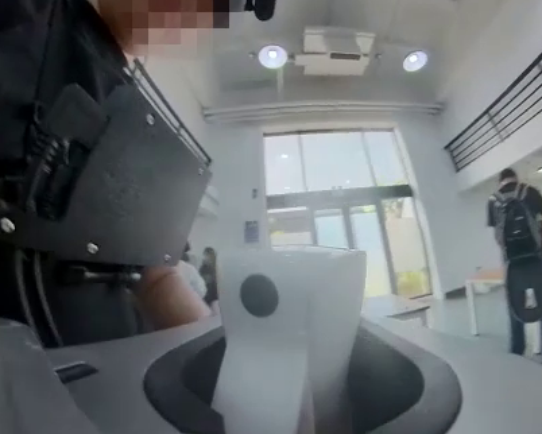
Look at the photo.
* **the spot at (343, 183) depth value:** 523.1 cm
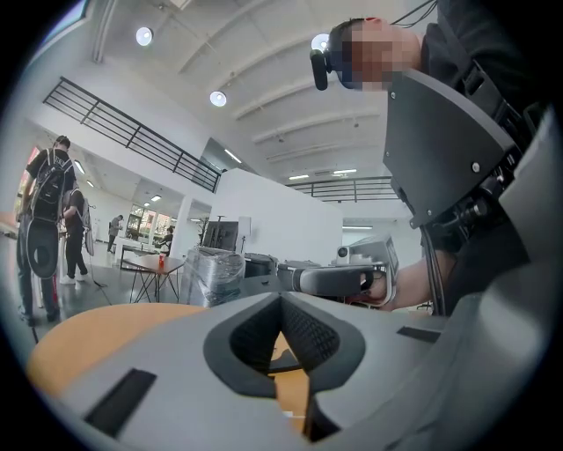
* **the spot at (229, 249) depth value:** 325.0 cm
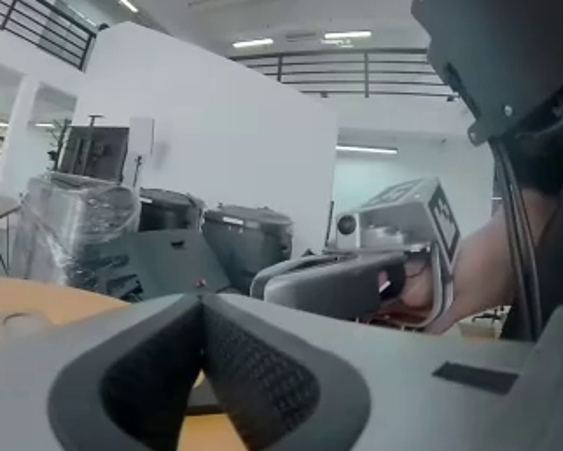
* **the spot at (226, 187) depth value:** 303.9 cm
